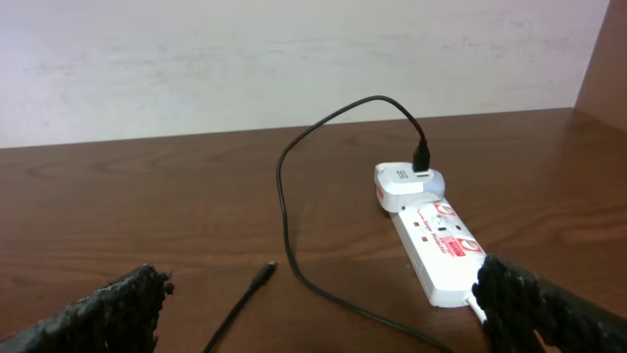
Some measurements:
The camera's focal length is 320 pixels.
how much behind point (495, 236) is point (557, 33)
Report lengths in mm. 218
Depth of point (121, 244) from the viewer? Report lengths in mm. 357
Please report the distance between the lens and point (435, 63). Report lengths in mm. 569
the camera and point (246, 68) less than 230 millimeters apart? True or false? false
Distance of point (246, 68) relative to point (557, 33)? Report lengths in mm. 552
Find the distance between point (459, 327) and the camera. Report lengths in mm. 254
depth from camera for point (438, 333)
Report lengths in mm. 250
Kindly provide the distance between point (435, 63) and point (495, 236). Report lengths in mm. 354
